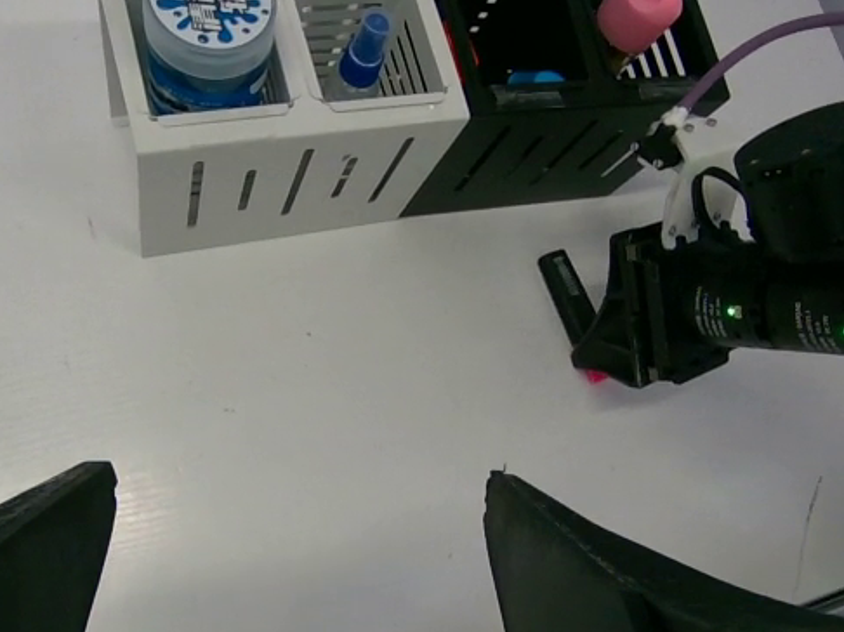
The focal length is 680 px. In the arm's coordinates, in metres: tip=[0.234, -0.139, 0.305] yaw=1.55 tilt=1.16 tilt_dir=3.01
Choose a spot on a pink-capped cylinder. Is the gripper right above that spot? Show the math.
Pink-capped cylinder: at (639, 13)
Where the gripper would land: (197, 552)
Offset right in the picture ≈ 0.236 m
Offset up in the picture ≈ 0.316 m
Picture right, in the arm's axes = (cos(yaw), sin(yaw)) = (cos(1.55), sin(1.55)) = (0.021, 1.000)
Picture up, in the arm's axes = (-sin(yaw), cos(yaw)) = (-1.000, 0.021)
Move = offset right * picture right + offset up * picture up = 0.236 * (0.021, 1.000) + 0.316 * (-1.000, 0.021) = (-0.311, 0.243) m
Target = tip + move = (0.234, -0.139) + (-0.311, 0.243) = (-0.077, 0.104) m
Distance to move = sqrt((-0.311)^2 + 0.243^2) = 0.395 m
Lined up (within 0.02 m)? 0.395 >= 0.02, so no
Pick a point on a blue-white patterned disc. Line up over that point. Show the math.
Blue-white patterned disc: at (205, 18)
Where the gripper would land: (197, 552)
Offset right in the picture ≈ -0.022 m
Offset up in the picture ≈ 0.235 m
Picture right, in the arm's axes = (cos(yaw), sin(yaw)) = (cos(1.55), sin(1.55)) = (0.021, 1.000)
Picture up, in the arm's axes = (-sin(yaw), cos(yaw)) = (-1.000, 0.021)
Move = offset right * picture right + offset up * picture up = -0.022 * (0.021, 1.000) + 0.235 * (-1.000, 0.021) = (-0.235, -0.017) m
Target = tip + move = (0.234, -0.139) + (-0.235, -0.017) = (-0.001, -0.156) m
Distance to move = sqrt((-0.235)^2 + (-0.017)^2) = 0.236 m
Already lined up (within 0.02 m)? 0.236 >= 0.02, so no
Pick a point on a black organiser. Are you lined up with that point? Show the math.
Black organiser: at (532, 148)
Where the gripper would land: (197, 552)
Offset right in the picture ≈ 0.195 m
Offset up in the picture ≈ 0.256 m
Picture right, in the arm's axes = (cos(yaw), sin(yaw)) = (cos(1.55), sin(1.55)) = (0.021, 1.000)
Picture up, in the arm's axes = (-sin(yaw), cos(yaw)) = (-1.000, 0.021)
Move = offset right * picture right + offset up * picture up = 0.195 * (0.021, 1.000) + 0.256 * (-1.000, 0.021) = (-0.252, 0.200) m
Target = tip + move = (0.234, -0.139) + (-0.252, 0.200) = (-0.018, 0.061) m
Distance to move = sqrt((-0.252)^2 + 0.200^2) = 0.322 m
Lined up (within 0.02 m)? 0.322 >= 0.02, so no
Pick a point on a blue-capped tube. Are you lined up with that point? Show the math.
Blue-capped tube: at (363, 52)
Where the gripper would land: (197, 552)
Offset right in the picture ≈ 0.064 m
Offset up in the picture ≈ 0.257 m
Picture right, in the arm's axes = (cos(yaw), sin(yaw)) = (cos(1.55), sin(1.55)) = (0.021, 1.000)
Picture up, in the arm's axes = (-sin(yaw), cos(yaw)) = (-1.000, 0.021)
Move = offset right * picture right + offset up * picture up = 0.064 * (0.021, 1.000) + 0.257 * (-1.000, 0.021) = (-0.256, 0.069) m
Target = tip + move = (0.234, -0.139) + (-0.256, 0.069) = (-0.022, -0.070) m
Distance to move = sqrt((-0.256)^2 + 0.069^2) = 0.265 m
Lined up (within 0.02 m)? 0.265 >= 0.02, so no
